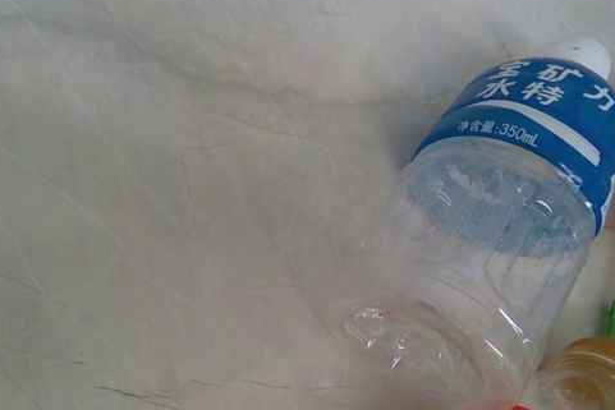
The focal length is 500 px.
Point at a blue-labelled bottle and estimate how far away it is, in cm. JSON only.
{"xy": [458, 289], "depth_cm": 14.3}
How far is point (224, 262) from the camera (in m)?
0.17
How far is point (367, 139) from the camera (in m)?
0.20
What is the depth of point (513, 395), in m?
0.14
